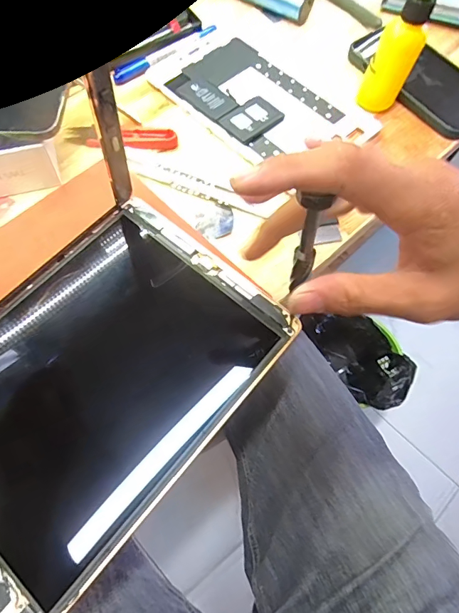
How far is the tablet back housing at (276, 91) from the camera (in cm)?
38.1
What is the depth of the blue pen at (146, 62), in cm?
39.9
